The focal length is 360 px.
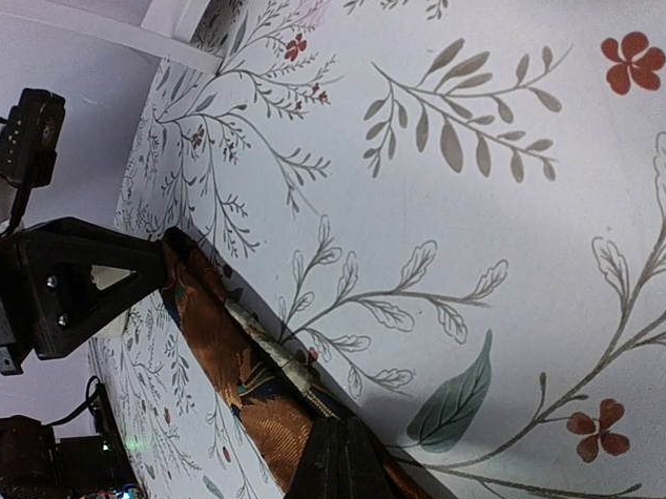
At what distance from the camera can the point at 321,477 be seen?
0.209 ft

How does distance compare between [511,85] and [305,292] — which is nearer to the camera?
[511,85]

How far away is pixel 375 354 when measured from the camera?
9.5 cm

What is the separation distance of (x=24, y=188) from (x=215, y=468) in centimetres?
18.0

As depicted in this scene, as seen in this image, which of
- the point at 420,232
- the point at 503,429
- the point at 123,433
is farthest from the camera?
the point at 123,433

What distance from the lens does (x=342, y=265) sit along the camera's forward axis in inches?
4.20

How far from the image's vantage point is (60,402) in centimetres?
44.5

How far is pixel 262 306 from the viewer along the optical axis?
0.133 metres

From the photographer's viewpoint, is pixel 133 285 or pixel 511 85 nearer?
pixel 511 85

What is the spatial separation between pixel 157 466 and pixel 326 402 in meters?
0.214

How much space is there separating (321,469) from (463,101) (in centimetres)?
9.4

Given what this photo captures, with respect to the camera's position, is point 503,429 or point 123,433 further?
point 123,433

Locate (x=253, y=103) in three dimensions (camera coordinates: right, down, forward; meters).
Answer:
(-0.037, -0.068, 0.156)

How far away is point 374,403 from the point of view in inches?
3.68

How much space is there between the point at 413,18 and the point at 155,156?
0.762 feet

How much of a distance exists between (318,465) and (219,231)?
0.121 meters

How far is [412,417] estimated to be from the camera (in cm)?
8.5

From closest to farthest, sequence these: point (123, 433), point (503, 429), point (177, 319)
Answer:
point (503, 429), point (177, 319), point (123, 433)

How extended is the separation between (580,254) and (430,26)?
77 millimetres

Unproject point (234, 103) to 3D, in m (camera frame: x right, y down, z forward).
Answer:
(-0.051, -0.075, 0.170)

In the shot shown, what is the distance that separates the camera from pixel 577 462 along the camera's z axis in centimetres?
5.4

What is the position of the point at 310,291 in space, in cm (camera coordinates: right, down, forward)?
(-0.7, 1.4, 11.6)

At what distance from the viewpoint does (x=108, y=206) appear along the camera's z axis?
0.373 meters
